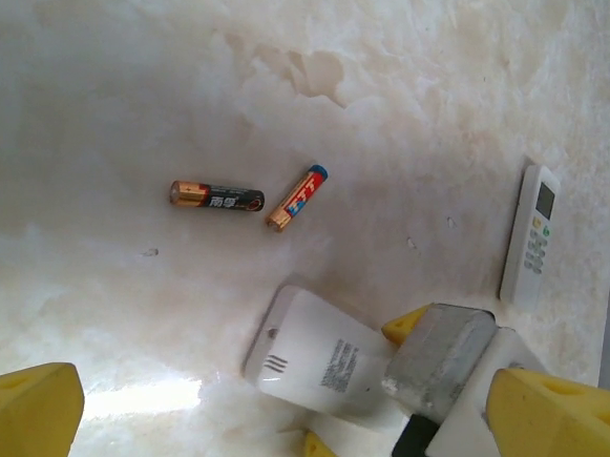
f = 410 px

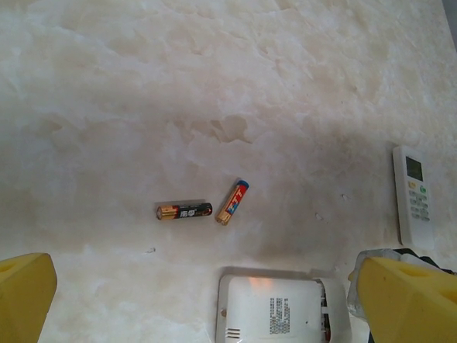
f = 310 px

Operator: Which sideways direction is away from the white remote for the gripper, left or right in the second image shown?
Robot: left
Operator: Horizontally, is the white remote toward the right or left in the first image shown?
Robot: right
